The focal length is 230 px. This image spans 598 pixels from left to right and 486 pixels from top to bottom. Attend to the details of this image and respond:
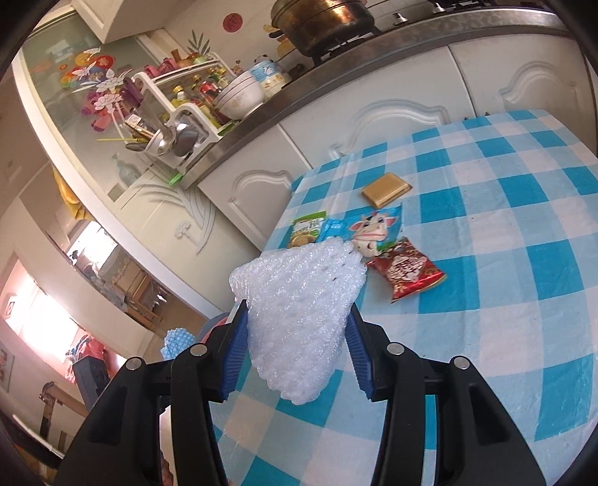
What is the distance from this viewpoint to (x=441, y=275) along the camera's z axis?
0.168m

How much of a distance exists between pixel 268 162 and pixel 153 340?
2437mm

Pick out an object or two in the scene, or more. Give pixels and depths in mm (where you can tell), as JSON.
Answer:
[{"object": "white foam net", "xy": [299, 307]}, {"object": "blue checked tablecloth", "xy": [505, 262]}, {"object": "red wrapper", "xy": [406, 273], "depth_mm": 186}, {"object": "cow-print packet", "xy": [374, 228], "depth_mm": 246}, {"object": "gold packet", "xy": [387, 189], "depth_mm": 299}, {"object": "green snack packet", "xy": [305, 232], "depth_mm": 321}]

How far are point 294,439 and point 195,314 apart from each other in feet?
6.207

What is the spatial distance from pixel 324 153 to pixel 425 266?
0.399 meters

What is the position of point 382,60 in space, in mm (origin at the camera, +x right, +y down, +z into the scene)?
(145, -333, 290)

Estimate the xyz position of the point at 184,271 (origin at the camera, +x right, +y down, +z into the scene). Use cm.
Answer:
(-40.2, 8.2, 72.4)

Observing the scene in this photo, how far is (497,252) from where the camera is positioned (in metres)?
0.154

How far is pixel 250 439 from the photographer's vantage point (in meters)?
0.165

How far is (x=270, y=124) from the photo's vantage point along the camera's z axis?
0.477 m

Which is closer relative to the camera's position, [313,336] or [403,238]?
[313,336]

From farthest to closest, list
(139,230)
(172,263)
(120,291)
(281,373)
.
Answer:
(120,291)
(172,263)
(139,230)
(281,373)

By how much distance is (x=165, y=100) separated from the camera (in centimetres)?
47.4

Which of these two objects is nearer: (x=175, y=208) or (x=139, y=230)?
(x=139, y=230)

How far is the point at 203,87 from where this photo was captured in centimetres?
56.2

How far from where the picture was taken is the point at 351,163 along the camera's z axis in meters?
0.439

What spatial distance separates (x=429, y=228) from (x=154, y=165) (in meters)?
0.853

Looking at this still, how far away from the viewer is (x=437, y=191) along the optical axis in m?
0.250
